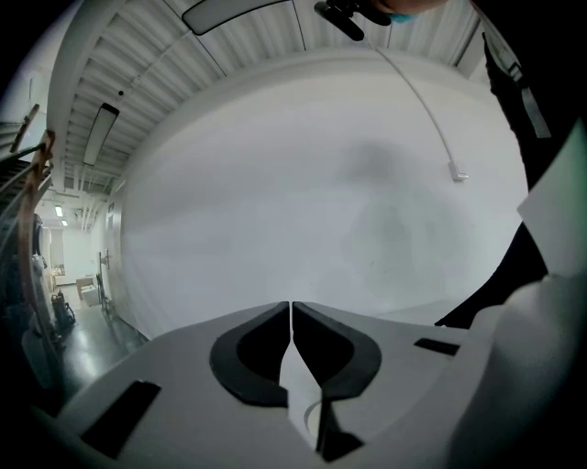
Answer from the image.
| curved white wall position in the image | (302, 182) |
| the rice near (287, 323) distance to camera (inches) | no rice visible |
